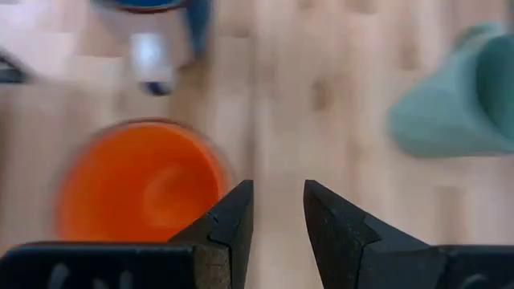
Would shifting the green mug at 450,120 to the right, in the camera's view, reduce its clearance from the orange mug at 147,179?
A: no B: yes
-> A
To swap the green mug at 450,120 and the orange mug at 147,179, which way should someone at the camera slide the green mug at 450,120, right or left?
A: left B: right
-> A
Using the usual image convention with the origin at the top-left corner, which has a smaller row index: the green mug at 450,120 or the orange mug at 147,179?
A: the orange mug B: the green mug
-> B
